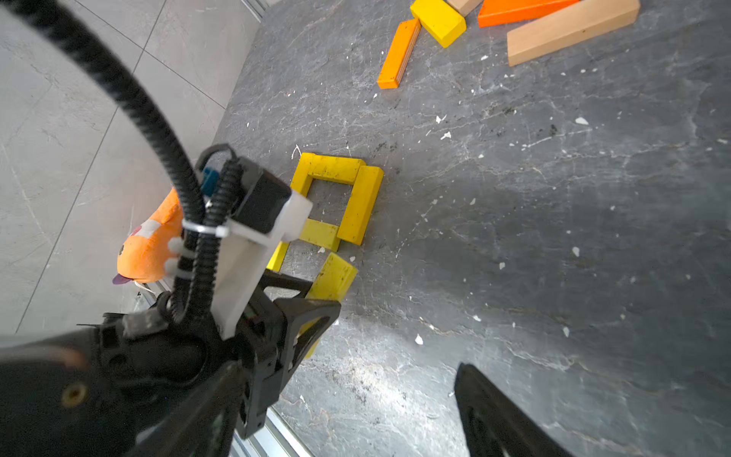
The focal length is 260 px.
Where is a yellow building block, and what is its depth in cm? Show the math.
Position in the image: (366, 186)
Opposite edges: (348, 241), (373, 166)
Size in pixels = √((373 - 348)² + (241 - 166)²) = 79 px
Real size ≈ 9.0 cm
Depth = focal length × real size / size in pixels = 260 × 9.0 / 79 = 29.6 cm
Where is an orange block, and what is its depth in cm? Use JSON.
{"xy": [407, 32], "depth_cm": 34.2}
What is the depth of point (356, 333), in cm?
28.1
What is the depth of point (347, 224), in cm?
31.0
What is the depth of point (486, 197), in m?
0.242
